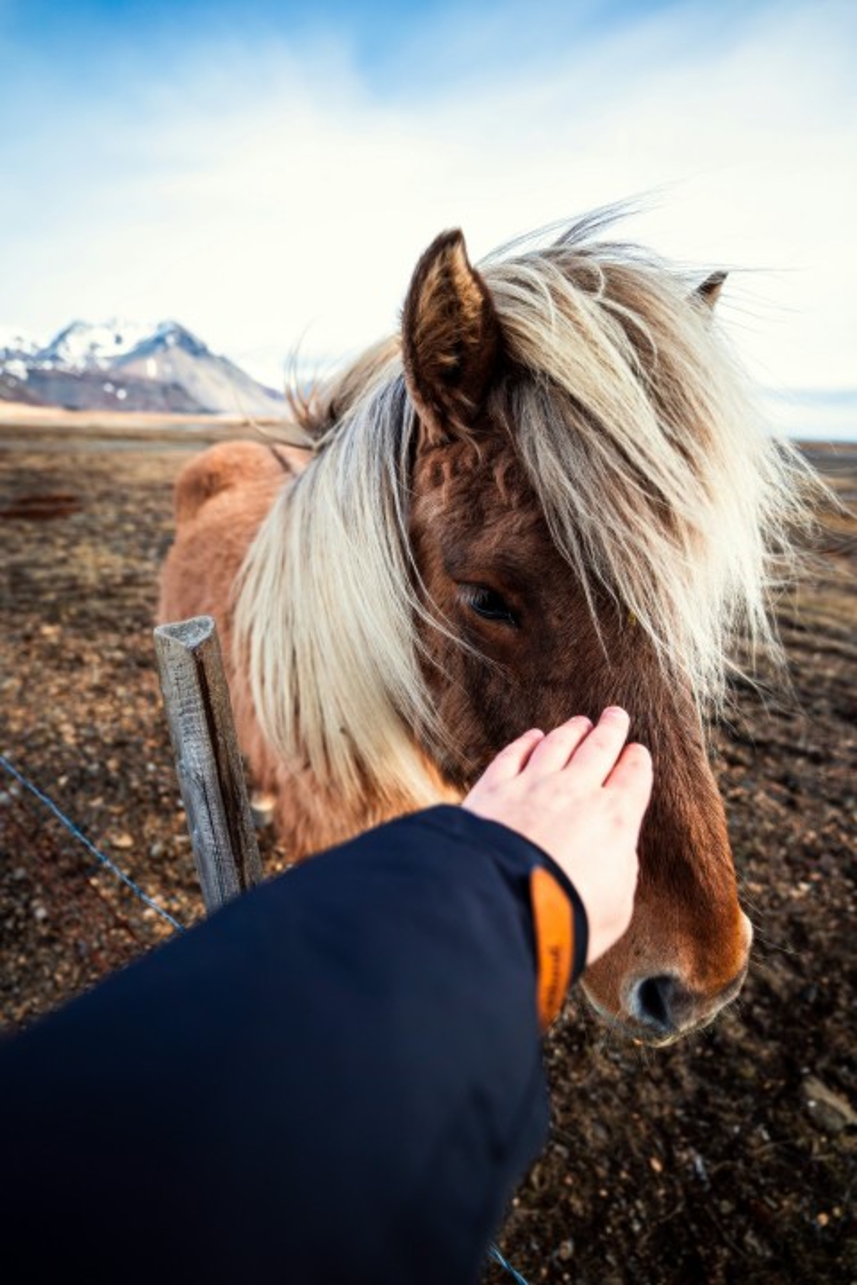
Determine whether the wooden fence post is narrower than 20 cm.
yes

